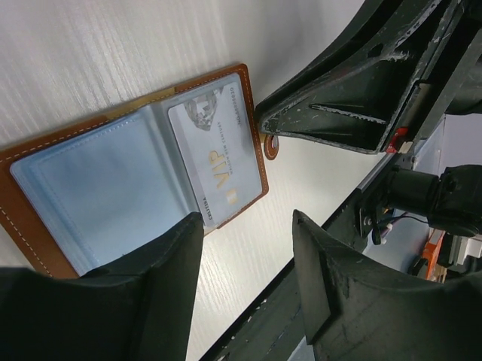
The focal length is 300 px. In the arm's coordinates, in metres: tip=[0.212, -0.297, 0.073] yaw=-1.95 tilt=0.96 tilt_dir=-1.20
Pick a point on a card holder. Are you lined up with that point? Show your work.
Card holder: at (62, 186)
Going straight down, the gripper lands at: (188, 196)
Offset right in the picture ≈ -0.067 m
Offset up in the picture ≈ 0.022 m
Picture right, in the arm's axes = (cos(yaw), sin(yaw)) = (cos(-1.95), sin(-1.95)) = (-0.370, -0.929)
Picture up, in the arm's axes = (-sin(yaw), cos(yaw)) = (0.929, -0.370)
Move = offset right * picture right + offset up * picture up = -0.067 * (-0.370, -0.929) + 0.022 * (0.929, -0.370) = (0.045, 0.054) m
New position = tip + move = (0.212, -0.297) + (0.045, 0.054) = (0.257, -0.243) m
Distance to move = sqrt(0.045^2 + 0.054^2) = 0.070 m
Lined up (within 0.02 m)? 0.070 >= 0.02, so no
